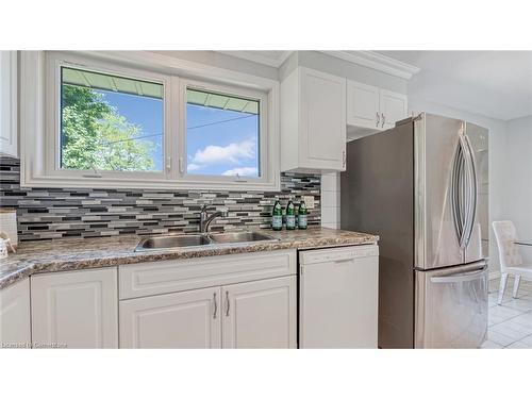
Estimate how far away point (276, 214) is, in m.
1.99
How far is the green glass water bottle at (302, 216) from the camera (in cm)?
204.3
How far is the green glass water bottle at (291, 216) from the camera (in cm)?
200.6
